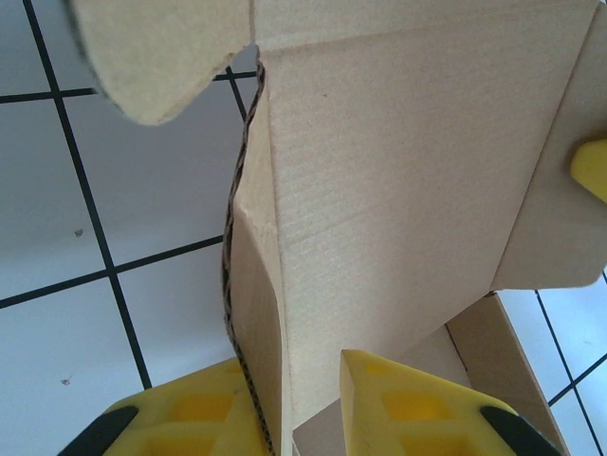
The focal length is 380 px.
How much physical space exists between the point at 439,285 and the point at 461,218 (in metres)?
0.037

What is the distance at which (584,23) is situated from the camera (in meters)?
0.132

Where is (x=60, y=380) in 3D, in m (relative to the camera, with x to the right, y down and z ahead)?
(-0.114, 0.071, 0.175)

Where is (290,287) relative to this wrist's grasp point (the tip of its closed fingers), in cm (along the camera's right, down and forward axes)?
(-0.5, -1.8, 1.4)

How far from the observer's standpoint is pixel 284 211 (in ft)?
0.301

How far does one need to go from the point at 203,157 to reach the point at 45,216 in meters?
0.087

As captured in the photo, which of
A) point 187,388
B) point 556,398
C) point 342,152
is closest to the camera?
point 187,388

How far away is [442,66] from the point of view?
10.2 centimetres

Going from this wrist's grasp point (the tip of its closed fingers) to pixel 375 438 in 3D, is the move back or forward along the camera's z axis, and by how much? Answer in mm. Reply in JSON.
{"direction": "back", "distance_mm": 38}

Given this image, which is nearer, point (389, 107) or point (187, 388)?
point (187, 388)

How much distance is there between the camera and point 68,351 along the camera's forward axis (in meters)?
0.179

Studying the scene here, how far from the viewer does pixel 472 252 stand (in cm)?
17.9

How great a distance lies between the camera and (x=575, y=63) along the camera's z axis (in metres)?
0.141

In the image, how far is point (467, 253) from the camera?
17.4 centimetres

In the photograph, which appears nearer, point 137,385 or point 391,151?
point 391,151

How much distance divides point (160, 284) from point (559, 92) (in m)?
0.204

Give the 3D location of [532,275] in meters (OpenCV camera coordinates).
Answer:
(0.136, 0.027, 0.219)

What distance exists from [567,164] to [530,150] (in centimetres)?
3.2

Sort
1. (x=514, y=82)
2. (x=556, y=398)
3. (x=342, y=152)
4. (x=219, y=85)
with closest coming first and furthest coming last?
(x=342, y=152), (x=514, y=82), (x=219, y=85), (x=556, y=398)

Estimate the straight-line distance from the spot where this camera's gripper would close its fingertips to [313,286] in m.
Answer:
0.027

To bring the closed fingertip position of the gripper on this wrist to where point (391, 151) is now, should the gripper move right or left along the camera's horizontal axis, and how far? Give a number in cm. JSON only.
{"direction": "right", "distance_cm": 2.4}

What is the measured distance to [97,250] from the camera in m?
0.192

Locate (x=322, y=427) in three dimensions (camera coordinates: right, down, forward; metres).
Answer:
(0.012, 0.114, 0.217)

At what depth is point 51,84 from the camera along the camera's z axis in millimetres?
200

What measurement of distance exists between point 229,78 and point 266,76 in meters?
0.190

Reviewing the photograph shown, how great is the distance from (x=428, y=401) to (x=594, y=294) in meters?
0.370

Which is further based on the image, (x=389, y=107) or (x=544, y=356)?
(x=544, y=356)
